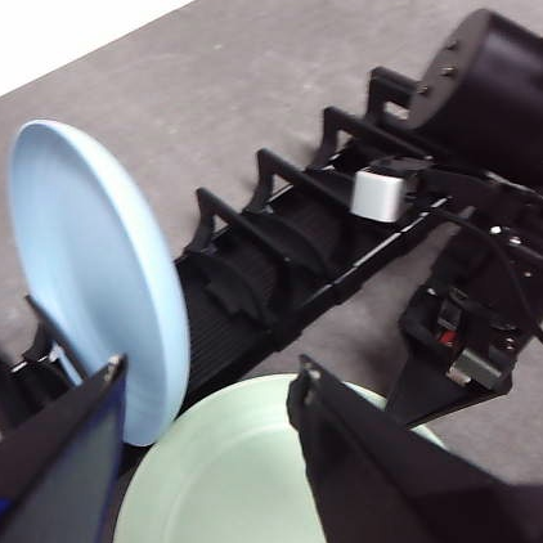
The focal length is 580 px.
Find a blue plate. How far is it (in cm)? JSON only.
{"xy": [90, 272], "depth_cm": 39.8}
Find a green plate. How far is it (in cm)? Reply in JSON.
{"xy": [227, 489], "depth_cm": 36.8}
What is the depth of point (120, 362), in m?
0.135
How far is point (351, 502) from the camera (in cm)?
9.5
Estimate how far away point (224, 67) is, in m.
0.704
